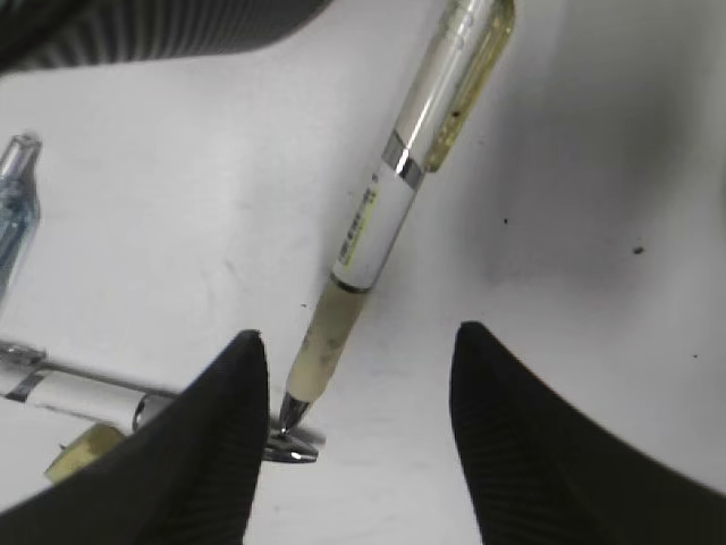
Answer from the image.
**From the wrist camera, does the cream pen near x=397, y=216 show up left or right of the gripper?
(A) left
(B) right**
(B) right

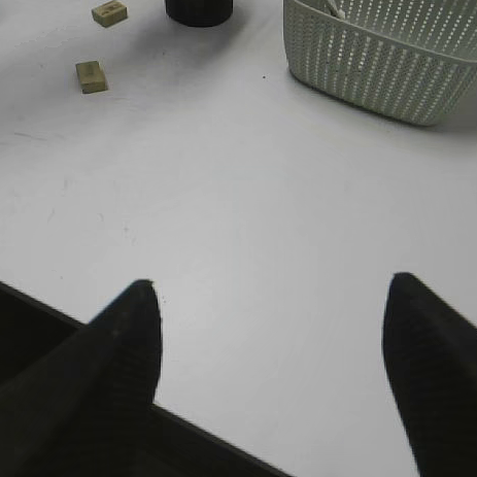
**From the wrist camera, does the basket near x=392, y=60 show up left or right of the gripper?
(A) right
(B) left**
(A) right

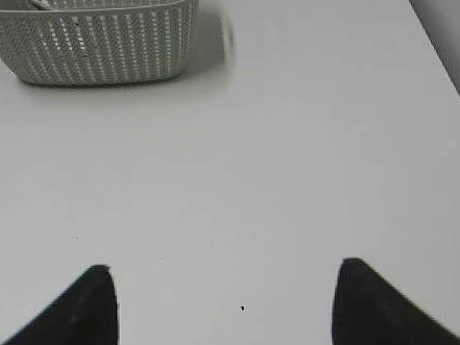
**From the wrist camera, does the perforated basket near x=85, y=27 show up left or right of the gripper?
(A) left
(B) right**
(A) left

